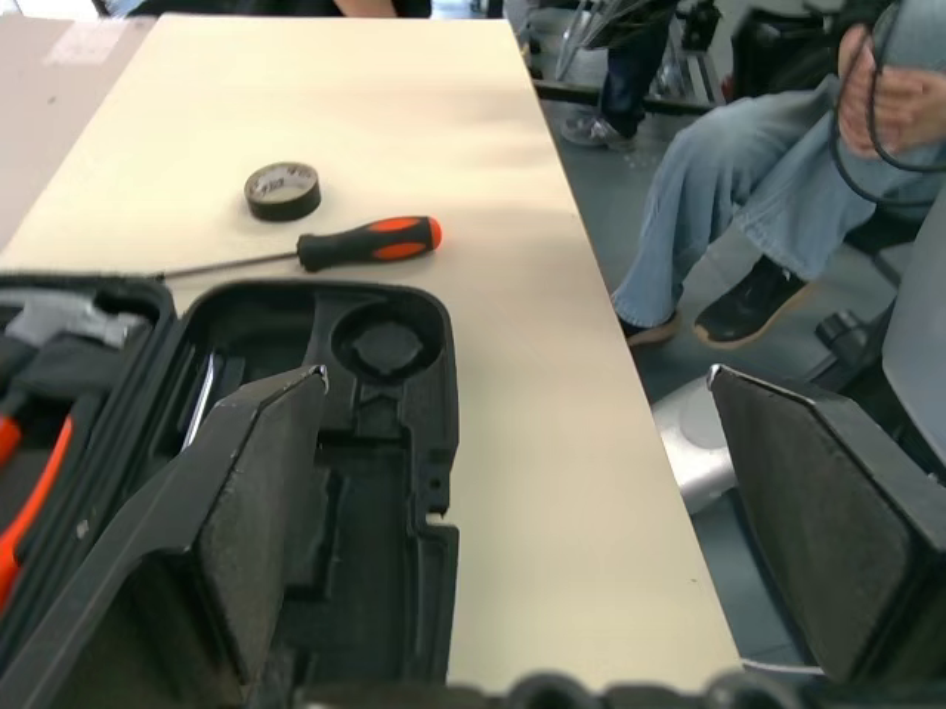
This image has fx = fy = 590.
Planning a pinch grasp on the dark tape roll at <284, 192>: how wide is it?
About 5.1 cm
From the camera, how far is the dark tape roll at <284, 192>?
About 40.4 cm
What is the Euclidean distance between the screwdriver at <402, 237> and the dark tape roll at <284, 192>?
About 9.9 cm
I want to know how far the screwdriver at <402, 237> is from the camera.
About 37.0 cm
